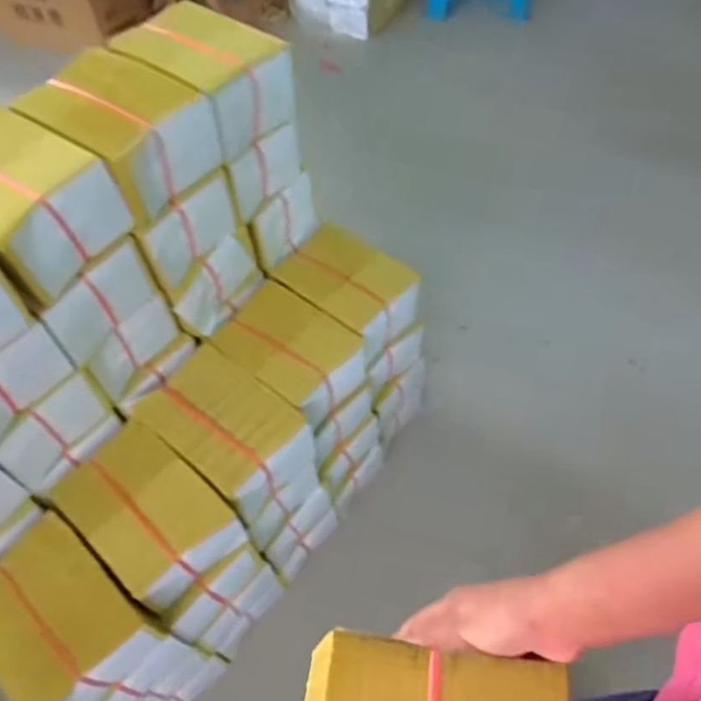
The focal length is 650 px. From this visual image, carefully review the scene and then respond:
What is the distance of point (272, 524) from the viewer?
1.047 meters

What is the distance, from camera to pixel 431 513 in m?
1.317

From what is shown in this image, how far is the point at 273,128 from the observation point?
37.78 inches

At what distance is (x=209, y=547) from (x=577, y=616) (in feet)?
1.933

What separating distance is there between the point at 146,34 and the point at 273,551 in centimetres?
81.4

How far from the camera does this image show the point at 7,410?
0.818 metres

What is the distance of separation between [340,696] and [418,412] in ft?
3.523

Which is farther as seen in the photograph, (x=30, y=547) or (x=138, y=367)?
(x=138, y=367)

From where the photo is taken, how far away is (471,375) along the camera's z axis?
1.643 metres

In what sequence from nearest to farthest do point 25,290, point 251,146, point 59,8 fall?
point 25,290 < point 251,146 < point 59,8

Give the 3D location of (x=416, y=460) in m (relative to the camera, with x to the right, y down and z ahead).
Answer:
(0.146, 0.242, 1.440)

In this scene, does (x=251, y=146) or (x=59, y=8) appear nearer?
(x=251, y=146)

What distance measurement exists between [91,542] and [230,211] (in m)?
0.500

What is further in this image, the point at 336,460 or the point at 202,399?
the point at 336,460

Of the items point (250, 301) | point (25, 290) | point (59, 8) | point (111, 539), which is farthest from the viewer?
point (59, 8)

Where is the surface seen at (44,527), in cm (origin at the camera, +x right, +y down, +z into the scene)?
(-41.4, 24.0, 89.4)

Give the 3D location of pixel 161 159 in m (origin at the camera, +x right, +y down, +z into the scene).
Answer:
(-0.243, -0.245, 0.842)

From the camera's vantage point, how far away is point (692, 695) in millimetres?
457

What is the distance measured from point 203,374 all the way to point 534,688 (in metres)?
0.685

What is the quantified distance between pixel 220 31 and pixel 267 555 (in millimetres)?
788

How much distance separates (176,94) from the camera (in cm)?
86.5

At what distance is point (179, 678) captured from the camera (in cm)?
101.3

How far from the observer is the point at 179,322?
1.008m
